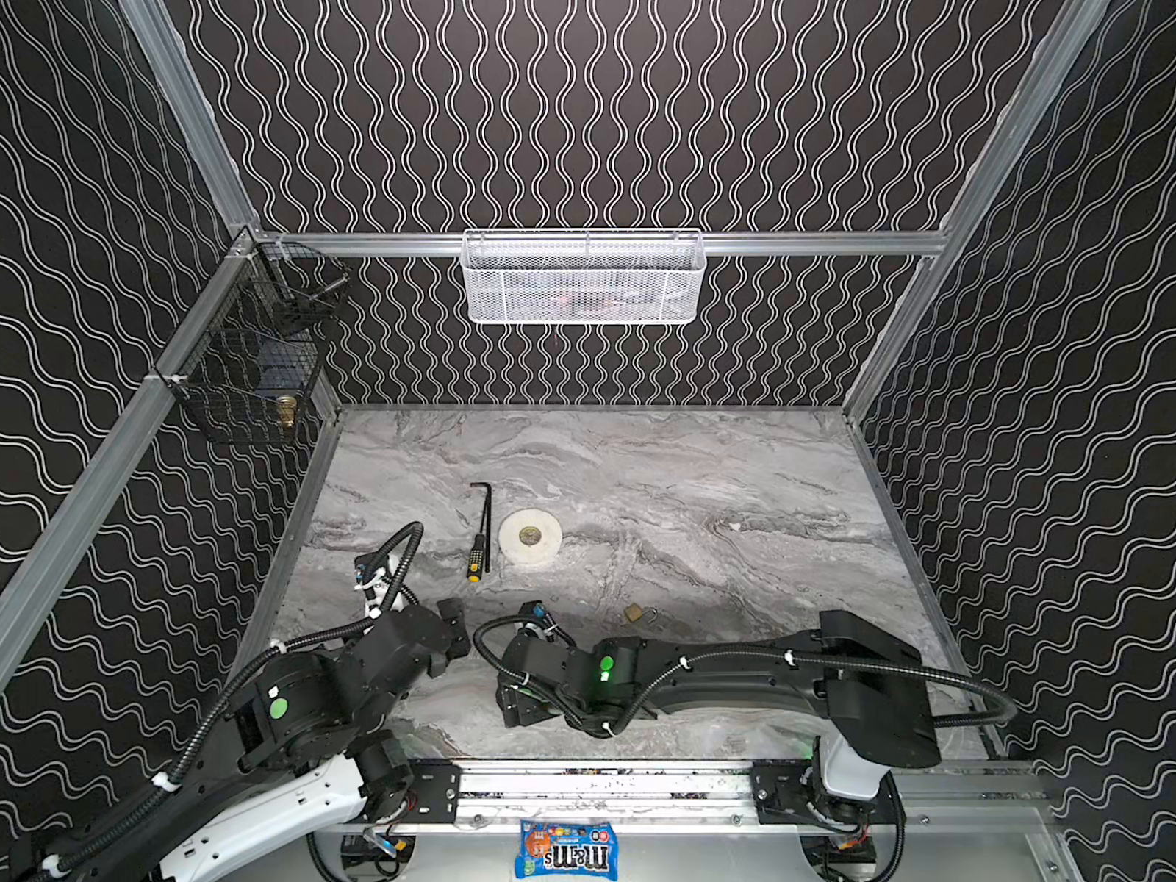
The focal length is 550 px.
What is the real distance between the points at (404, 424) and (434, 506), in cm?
23.3
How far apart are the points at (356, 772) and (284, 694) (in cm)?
25.1
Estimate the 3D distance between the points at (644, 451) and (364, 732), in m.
0.784
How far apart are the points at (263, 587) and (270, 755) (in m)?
0.656
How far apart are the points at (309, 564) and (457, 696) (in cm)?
37.1
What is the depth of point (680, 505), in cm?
106.4
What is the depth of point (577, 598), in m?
0.943
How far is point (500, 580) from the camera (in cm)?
96.3
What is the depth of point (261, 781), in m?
0.446
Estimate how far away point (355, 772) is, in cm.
63.9
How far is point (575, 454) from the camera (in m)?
1.142
